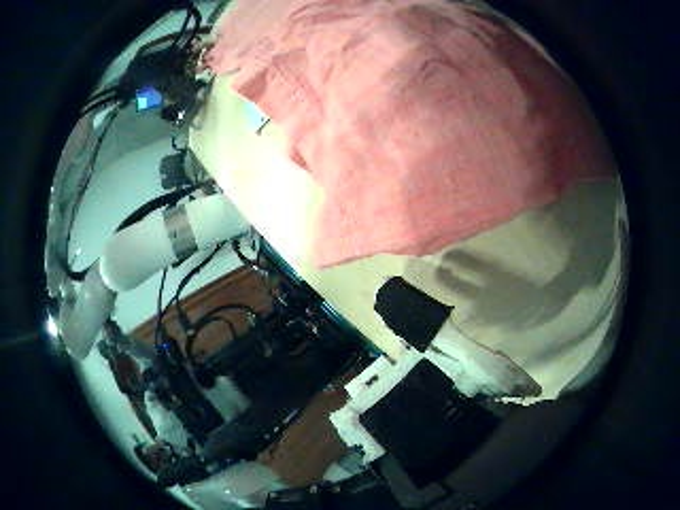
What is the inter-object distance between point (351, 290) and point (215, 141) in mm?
318

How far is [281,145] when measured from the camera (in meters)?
0.11

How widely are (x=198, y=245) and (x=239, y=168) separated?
0.536 ft

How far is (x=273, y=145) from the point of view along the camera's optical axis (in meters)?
0.12

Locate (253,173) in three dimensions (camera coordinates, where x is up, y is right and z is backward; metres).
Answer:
(0.086, -0.090, -0.156)

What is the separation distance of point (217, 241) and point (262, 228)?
147 mm

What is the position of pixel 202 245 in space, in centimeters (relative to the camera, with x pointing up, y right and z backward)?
(0.9, -24.0, -23.9)

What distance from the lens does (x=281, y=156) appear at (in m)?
0.12

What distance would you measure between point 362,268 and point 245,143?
184 millimetres

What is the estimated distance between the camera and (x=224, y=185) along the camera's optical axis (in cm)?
23.3

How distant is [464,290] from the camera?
73 millimetres

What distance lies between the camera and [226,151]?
184 mm

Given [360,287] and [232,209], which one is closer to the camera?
[360,287]

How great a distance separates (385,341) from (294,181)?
163mm

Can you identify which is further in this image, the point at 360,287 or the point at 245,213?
the point at 245,213

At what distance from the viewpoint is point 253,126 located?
0.407 feet

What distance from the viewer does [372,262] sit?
107 millimetres

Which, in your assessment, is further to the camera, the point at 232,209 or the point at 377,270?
the point at 232,209

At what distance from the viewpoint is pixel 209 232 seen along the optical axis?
0.778 ft

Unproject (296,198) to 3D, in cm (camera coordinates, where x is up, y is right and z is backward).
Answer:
(4.4, -3.2, -12.9)

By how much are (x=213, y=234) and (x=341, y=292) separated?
10.09 inches
